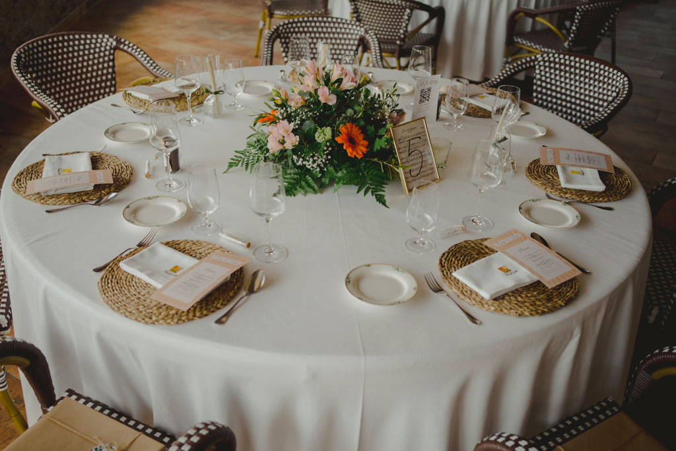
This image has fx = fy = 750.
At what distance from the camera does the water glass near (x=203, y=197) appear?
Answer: About 1.75 m.
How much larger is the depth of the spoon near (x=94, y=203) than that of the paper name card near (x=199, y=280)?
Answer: Just about 0.26 m.
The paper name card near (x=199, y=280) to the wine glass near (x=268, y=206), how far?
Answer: Roughly 0.23 m.
